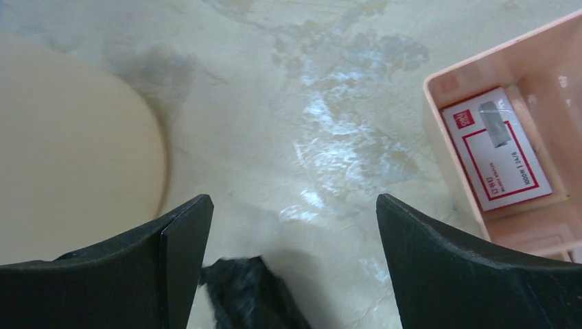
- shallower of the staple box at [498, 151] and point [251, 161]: staple box at [498, 151]
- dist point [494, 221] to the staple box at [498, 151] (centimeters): 5
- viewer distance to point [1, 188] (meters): 0.17
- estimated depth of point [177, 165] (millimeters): 295
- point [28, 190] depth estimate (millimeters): 183
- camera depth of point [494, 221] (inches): 8
